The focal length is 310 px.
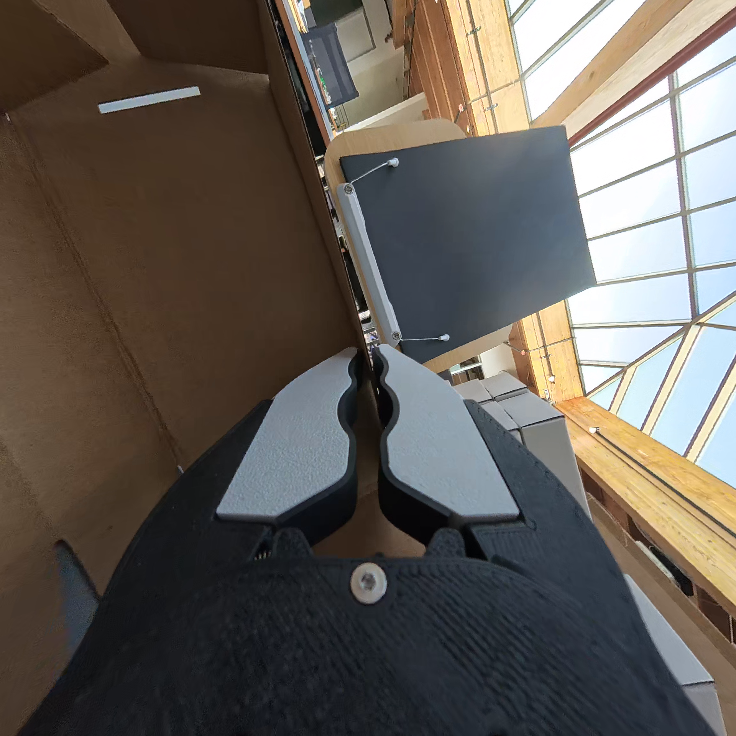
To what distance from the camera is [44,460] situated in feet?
0.307

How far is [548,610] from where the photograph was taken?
0.154 feet

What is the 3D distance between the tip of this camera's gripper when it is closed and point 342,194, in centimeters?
31.6

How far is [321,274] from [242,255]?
0.035 meters

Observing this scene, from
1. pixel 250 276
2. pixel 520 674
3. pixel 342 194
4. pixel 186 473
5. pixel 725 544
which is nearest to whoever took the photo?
pixel 520 674

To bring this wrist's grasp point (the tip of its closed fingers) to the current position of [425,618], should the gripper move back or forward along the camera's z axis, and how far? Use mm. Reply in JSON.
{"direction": "back", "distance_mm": 99}

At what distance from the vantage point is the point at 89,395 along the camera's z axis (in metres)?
0.110

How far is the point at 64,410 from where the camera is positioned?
102 mm

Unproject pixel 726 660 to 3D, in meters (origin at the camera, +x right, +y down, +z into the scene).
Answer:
(0.433, 0.353, 0.373)

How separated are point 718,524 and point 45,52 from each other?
218.11 inches

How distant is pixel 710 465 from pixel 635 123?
5.087 meters

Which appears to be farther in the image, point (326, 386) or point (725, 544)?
point (725, 544)

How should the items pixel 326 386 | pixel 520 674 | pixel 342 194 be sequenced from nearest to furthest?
1. pixel 520 674
2. pixel 326 386
3. pixel 342 194

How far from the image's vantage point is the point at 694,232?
448.4 cm

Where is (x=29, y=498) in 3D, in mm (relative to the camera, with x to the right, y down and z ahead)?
(-97, 37, 88)

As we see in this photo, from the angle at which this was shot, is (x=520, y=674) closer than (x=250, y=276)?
Yes

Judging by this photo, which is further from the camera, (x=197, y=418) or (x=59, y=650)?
(x=197, y=418)

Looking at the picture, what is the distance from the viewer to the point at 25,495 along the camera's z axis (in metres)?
0.088

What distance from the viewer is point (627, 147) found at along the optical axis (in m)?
4.763

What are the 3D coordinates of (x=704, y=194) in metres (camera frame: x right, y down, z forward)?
(4.626, -2.383, 4.242)

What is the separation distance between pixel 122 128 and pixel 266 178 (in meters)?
0.053

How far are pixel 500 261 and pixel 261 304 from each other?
1.480 ft

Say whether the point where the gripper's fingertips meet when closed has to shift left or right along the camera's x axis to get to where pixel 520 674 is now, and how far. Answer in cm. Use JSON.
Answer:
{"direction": "right", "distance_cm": 2.0}

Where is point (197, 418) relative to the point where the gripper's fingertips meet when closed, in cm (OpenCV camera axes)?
(-8.5, 3.3, 0.9)

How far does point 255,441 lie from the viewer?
8.1 centimetres

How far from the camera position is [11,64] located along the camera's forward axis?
10.1cm

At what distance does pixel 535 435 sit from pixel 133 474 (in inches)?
15.77
